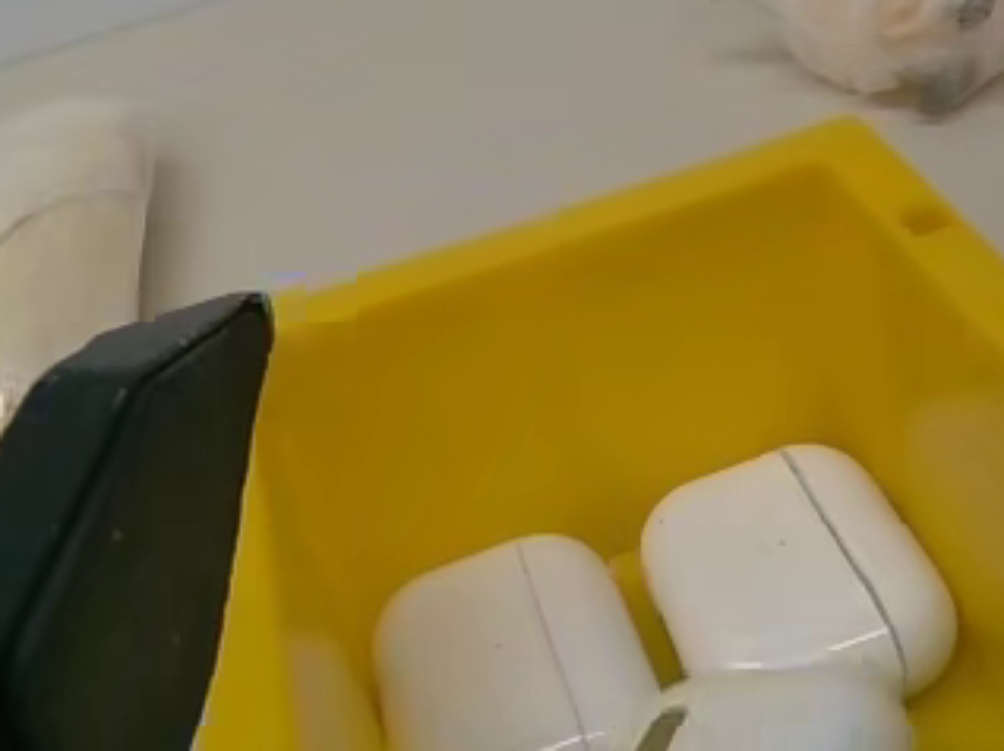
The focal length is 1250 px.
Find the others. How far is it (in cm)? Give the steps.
Position in the image: (487, 692)
Opposite edges: (388, 742), (642, 645)
Size in the image = sqrt((642 - 388)^2 + (742 - 645)^2) = 272 px
Actual size: about 4.2 cm
Distance = focal length * actual size / size in the image = 1250 * 4.2 / 272 = 19.3 cm
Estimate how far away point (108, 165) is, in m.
0.364
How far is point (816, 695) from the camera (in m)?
0.168
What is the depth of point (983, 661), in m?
0.193
